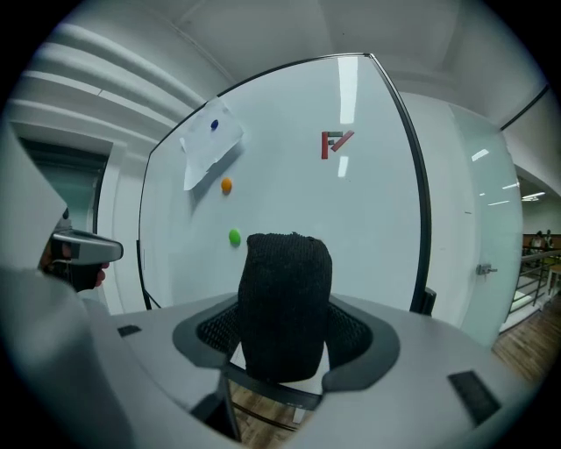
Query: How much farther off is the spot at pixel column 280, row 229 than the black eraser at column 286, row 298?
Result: 6.2 inches
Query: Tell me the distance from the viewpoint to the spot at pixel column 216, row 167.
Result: 11.9 inches
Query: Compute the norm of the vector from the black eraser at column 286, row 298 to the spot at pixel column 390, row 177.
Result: 8.8 inches
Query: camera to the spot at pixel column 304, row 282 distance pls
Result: 3.0 inches
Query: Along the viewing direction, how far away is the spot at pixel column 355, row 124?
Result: 7.3 inches
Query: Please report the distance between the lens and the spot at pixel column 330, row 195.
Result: 7.9 inches
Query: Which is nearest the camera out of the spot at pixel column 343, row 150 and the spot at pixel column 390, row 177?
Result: The spot at pixel column 390, row 177
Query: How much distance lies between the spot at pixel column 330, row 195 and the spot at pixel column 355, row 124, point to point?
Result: 5.7 inches
